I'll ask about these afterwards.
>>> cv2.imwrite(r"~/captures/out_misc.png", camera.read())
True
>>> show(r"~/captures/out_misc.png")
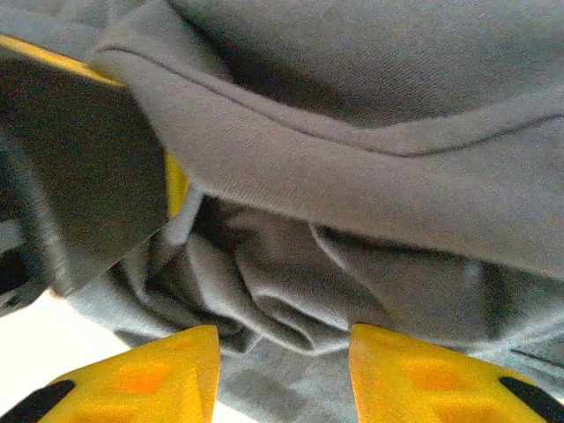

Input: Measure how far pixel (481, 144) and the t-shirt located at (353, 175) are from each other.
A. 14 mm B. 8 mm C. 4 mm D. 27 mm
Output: D
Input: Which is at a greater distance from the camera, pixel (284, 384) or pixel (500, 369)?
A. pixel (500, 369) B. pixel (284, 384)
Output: B
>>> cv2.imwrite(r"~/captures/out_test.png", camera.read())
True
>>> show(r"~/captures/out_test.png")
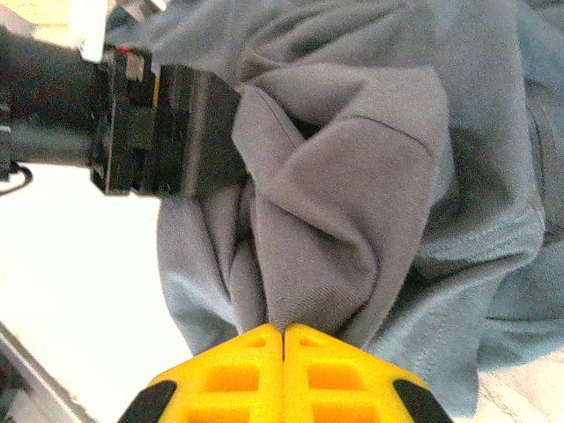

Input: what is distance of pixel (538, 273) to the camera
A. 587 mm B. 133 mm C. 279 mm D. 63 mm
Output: B
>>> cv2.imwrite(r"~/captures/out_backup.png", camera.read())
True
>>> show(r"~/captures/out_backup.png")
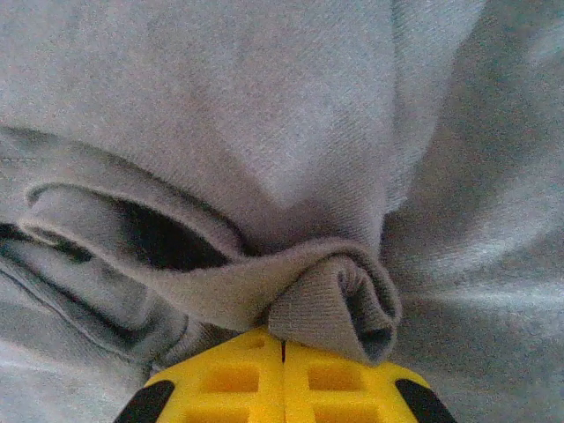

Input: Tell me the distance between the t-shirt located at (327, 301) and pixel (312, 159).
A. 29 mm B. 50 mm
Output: A
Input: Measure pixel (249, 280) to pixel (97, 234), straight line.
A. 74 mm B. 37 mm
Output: B
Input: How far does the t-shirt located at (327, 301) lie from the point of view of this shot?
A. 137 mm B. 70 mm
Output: B
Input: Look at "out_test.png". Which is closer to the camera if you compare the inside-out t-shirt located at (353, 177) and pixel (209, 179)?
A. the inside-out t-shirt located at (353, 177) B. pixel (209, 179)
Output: A
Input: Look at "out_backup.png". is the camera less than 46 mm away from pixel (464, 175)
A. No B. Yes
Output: A
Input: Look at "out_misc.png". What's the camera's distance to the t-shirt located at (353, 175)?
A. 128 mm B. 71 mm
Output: B
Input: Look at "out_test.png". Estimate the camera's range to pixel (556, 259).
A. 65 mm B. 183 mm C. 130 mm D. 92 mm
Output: C
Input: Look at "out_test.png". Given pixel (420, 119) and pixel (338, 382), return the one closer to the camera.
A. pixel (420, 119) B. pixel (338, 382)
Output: B
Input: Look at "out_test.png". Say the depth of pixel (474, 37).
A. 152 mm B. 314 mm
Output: A
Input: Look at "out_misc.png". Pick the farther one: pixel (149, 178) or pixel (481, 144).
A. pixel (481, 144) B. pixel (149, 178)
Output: B
